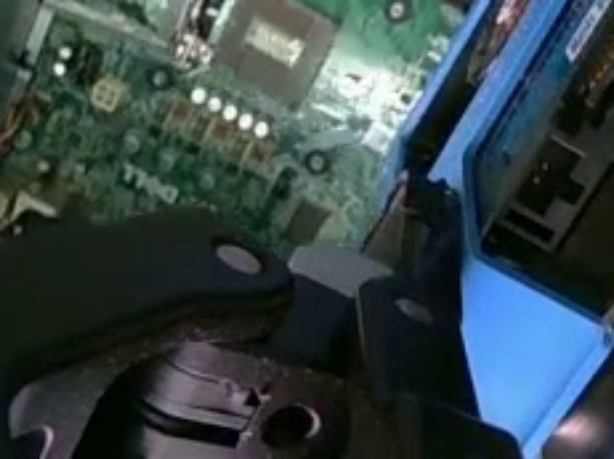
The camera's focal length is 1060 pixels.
**How wide should I open the fingers to get around the processor chip at [272, 49]? Answer in centimeters. Round it.**
4 cm

**Give the depth of the processor chip at [272, 49] relative to the camera. Answer in centimeters. Round it.**
44 cm

